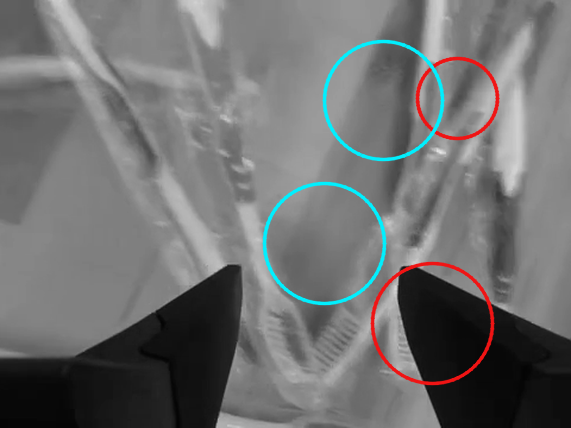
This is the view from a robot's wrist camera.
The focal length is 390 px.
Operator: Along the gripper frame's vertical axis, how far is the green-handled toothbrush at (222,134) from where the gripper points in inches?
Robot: up 1.4 inches
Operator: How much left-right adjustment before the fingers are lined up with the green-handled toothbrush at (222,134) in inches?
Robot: left 1.3 inches
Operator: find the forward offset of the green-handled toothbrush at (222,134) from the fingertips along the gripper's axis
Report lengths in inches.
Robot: about 1.7 inches
